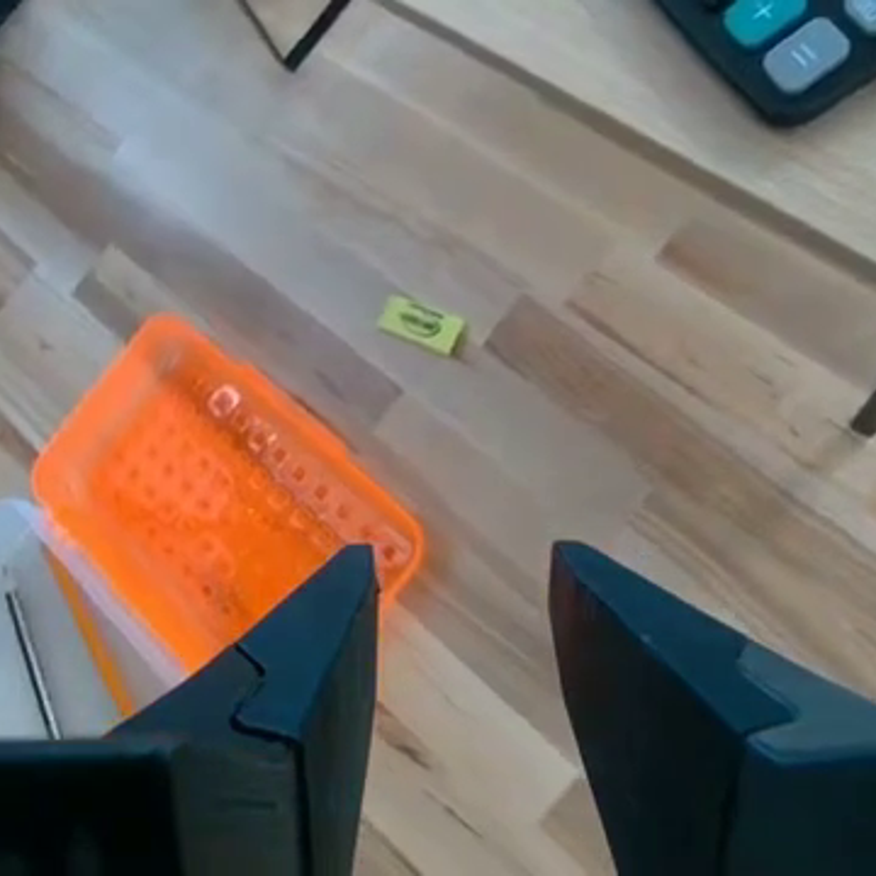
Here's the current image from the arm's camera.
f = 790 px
If the black calculator stays put, which way does the green-yellow eraser-like block located at [419, 324] go to reach it, right or left?
Right.
Image-space vertical direction of the green-yellow eraser-like block located at [419, 324] relative to the black calculator: up or down?
Down.
quick depth q: does the green-yellow eraser-like block located at [419, 324] need to go farther from the cam or closer to the cam to get to the black calculator?
Closer.
